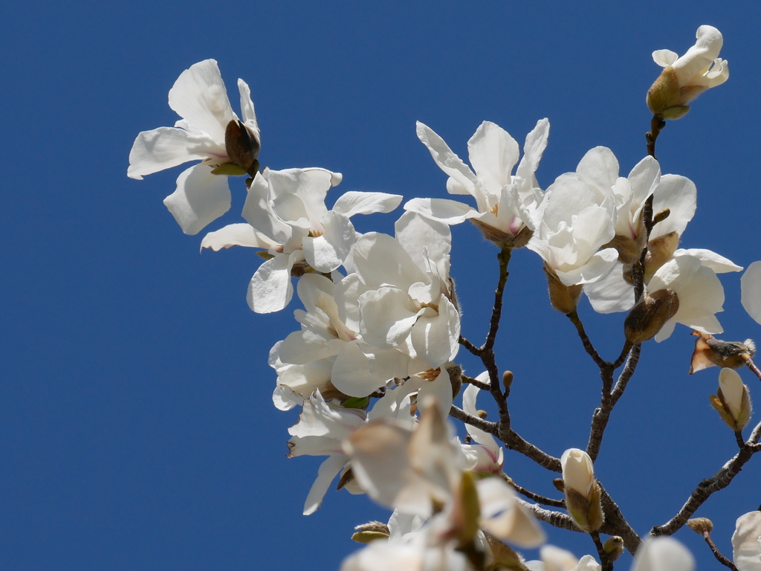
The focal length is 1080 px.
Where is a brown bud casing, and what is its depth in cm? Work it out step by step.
Pixel: (650, 315)
Edge pixels: (626, 339), (674, 292)
Span in pixels = √((674 - 626)² + (339 - 292)²) = 67 px
True span ≈ 3.3 cm
Depth = focal length · true span / span in pixels = 1080 · 3.3 / 67 = 53.2 cm
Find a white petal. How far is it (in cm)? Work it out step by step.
Pixel: (169, 150)
Edge pixels: (129, 157), (223, 146)
Span in pixels = √((223 - 129)² + (157 - 146)²) = 95 px
True span ≈ 5.0 cm
Depth = focal length · true span / span in pixels = 1080 · 5.0 / 95 = 56.8 cm
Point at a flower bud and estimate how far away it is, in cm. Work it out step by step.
Pixel: (581, 489)
Edge pixels: (571, 448), (591, 532)
Span in pixels = √((591 - 571)² + (532 - 448)²) = 86 px
True span ≈ 3.9 cm
Depth = focal length · true span / span in pixels = 1080 · 3.9 / 86 = 49.0 cm
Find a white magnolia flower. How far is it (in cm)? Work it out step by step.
Pixel: (295, 229)
Edge pixels: (202, 247), (394, 194)
Span in pixels = √((394 - 202)² + (247 - 194)²) = 199 px
True span ≈ 9.8 cm
Depth = focal length · true span / span in pixels = 1080 · 9.8 / 199 = 53.2 cm
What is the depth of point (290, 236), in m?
0.535
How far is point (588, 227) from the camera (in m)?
0.512
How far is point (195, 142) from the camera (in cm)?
57.0
